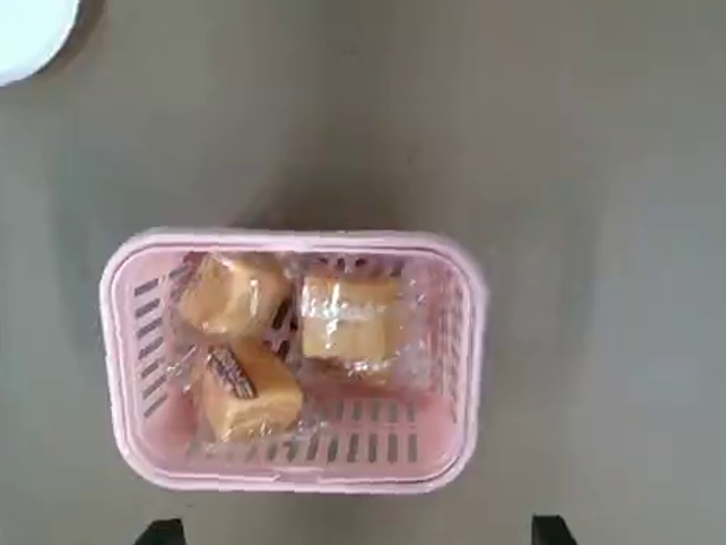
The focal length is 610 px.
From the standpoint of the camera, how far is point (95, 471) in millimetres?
641

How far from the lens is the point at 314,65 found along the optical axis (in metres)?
0.55

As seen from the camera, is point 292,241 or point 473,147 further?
point 473,147

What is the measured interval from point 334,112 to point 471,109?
0.12 m

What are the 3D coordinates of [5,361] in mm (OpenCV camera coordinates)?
(-356, 90, 622)

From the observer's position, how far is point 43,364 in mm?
620

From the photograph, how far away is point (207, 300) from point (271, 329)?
6.5cm

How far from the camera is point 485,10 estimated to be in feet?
1.74

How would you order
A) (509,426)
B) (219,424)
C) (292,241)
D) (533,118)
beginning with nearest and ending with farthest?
(292,241) < (219,424) < (533,118) < (509,426)

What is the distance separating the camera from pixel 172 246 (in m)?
0.45

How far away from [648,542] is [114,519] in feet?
1.88

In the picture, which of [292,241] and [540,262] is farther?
[540,262]

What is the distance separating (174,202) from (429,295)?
0.830ft

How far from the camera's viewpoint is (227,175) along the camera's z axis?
0.57 m

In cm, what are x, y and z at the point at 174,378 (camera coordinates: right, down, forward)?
(-16.3, 9.2, 53.2)

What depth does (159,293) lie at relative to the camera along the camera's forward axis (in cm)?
50.7

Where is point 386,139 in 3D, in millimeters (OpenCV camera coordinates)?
(22, -119, 556)

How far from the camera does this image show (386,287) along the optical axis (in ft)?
1.70

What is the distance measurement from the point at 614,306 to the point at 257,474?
36.2 cm

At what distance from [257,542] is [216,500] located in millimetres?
65

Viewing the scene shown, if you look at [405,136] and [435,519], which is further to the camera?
[435,519]

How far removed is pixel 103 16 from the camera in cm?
55.1

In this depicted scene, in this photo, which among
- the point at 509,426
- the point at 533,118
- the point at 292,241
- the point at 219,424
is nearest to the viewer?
the point at 292,241
